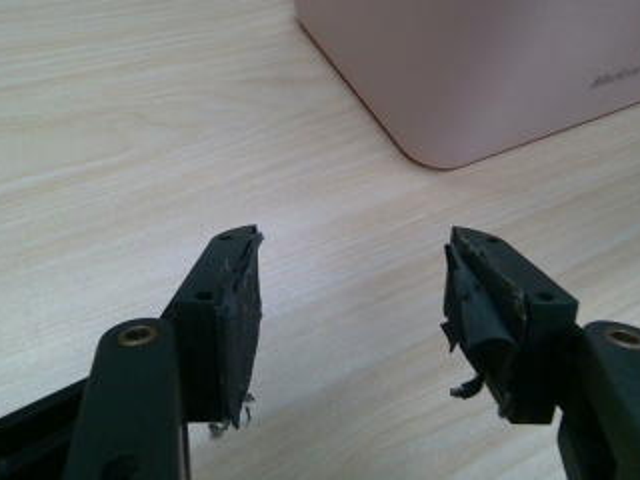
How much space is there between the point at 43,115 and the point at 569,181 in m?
0.244

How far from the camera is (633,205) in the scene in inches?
7.86

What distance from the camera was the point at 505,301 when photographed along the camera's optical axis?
0.080 metres

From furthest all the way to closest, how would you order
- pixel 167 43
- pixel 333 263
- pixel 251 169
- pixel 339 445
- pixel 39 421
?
pixel 167 43 > pixel 251 169 > pixel 333 263 > pixel 339 445 > pixel 39 421

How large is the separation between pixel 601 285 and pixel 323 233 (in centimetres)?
11.4

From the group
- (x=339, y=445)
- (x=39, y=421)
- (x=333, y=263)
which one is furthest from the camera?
(x=333, y=263)

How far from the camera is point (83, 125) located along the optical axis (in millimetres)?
193

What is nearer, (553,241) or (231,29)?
(553,241)

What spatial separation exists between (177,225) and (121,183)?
0.032 meters

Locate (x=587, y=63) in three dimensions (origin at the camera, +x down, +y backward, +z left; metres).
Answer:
(-0.071, -0.173, -0.107)

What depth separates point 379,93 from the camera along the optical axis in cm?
20.2

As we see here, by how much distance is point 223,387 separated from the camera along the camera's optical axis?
76 millimetres

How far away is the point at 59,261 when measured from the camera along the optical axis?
15.7cm

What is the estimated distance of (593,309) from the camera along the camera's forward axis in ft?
0.548

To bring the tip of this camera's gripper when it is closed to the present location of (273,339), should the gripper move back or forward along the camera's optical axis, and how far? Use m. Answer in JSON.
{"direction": "forward", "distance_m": 0.036}

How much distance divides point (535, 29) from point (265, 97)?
0.399ft

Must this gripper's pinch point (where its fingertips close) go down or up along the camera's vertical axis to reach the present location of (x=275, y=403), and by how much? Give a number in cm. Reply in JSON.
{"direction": "down", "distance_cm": 4.4}

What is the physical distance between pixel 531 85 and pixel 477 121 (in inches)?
0.92

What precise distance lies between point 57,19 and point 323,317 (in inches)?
8.61

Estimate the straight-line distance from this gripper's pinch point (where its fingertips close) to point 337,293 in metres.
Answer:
0.049

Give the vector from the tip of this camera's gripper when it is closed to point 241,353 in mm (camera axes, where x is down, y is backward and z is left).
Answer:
(15, 28, 25)

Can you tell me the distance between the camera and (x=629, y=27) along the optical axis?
0.166 metres

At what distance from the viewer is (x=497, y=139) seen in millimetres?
193

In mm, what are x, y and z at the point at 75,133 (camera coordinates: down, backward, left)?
(-47, -190, 108)

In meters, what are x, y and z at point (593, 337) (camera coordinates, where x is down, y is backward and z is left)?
(0.015, -0.067, -0.042)

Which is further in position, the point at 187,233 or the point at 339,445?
the point at 187,233
